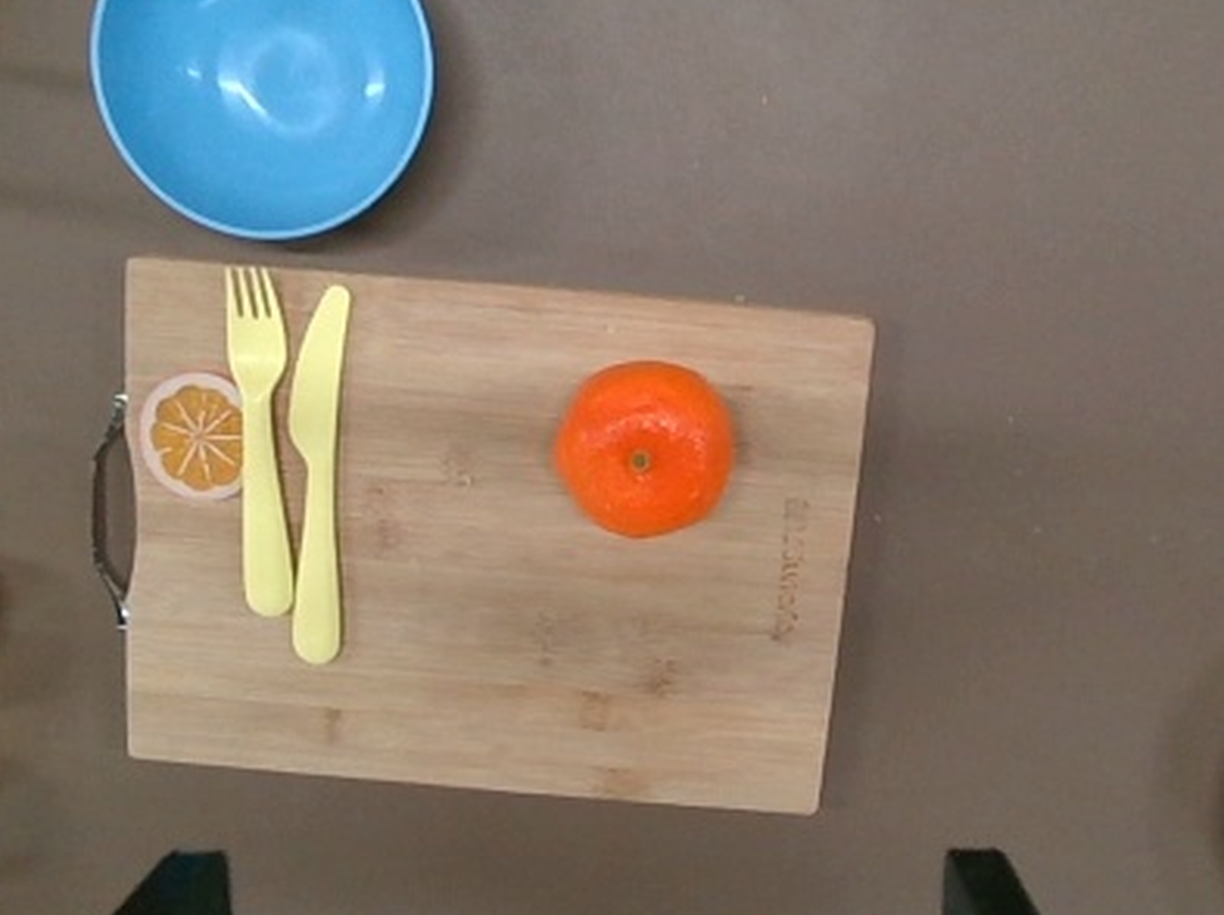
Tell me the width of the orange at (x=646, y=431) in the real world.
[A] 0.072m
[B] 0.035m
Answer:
[A]
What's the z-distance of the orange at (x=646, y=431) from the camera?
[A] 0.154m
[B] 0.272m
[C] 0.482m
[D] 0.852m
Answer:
[C]
